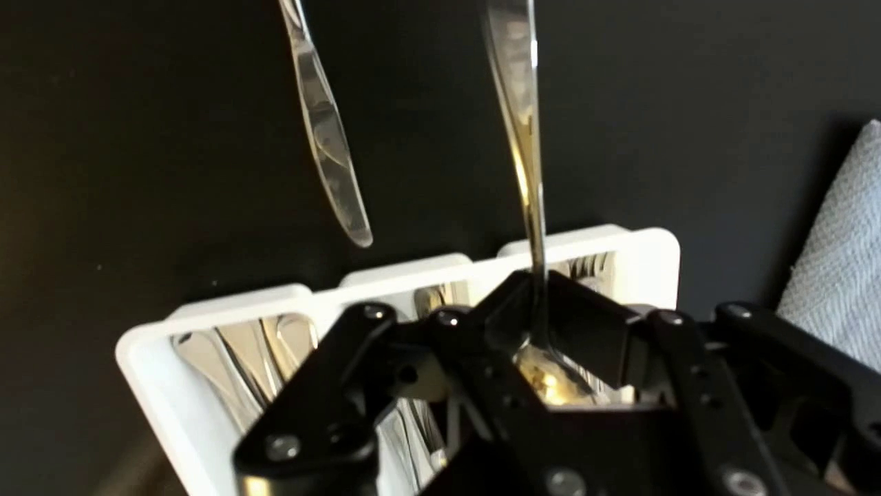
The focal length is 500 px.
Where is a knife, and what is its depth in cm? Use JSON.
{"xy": [325, 133], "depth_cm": 25.4}
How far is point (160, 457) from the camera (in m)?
0.329
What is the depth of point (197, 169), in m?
0.253
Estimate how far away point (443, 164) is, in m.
0.272
